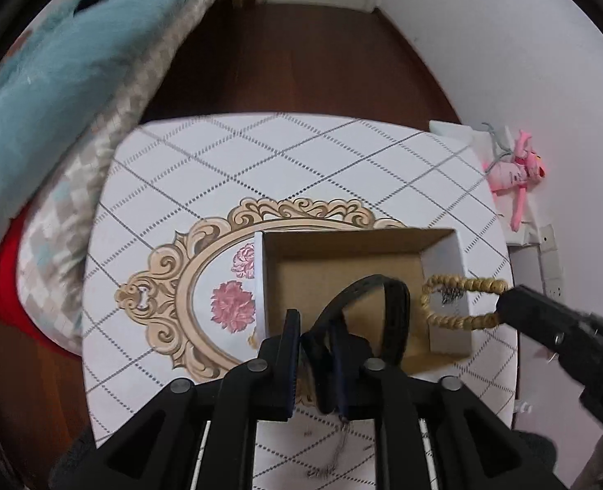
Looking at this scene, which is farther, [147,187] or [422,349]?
[147,187]

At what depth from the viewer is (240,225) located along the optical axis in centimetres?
25.5

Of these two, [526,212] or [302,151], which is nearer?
[302,151]

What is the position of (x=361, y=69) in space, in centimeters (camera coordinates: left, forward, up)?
(-29.7, 103.6, 90.0)

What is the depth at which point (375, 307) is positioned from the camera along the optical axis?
23.6 centimetres

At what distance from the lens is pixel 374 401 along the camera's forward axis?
0.07m

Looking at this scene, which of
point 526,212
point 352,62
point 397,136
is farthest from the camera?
point 352,62

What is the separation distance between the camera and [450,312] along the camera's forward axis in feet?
0.67

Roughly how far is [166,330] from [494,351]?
0.40 metres

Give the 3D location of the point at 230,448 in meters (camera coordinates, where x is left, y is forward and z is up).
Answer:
(0.018, 0.045, -0.050)

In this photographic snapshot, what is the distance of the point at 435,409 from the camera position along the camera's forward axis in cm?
5.8

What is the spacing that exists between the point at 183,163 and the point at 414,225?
0.938 feet

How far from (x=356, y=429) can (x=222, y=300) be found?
19.0cm

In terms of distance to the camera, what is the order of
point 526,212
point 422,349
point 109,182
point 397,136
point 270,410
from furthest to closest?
point 526,212 → point 397,136 → point 109,182 → point 422,349 → point 270,410

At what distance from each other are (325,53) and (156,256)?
1.34 m

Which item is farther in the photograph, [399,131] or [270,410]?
[399,131]

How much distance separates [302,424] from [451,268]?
0.21m

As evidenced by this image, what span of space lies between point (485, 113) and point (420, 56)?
65.9cm

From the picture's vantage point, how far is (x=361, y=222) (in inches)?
10.64

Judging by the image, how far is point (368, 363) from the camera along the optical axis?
7.8cm

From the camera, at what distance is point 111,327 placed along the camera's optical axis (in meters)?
0.21

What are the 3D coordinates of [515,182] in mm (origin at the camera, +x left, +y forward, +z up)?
(-662, 556, 200)

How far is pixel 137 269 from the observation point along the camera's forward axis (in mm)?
230
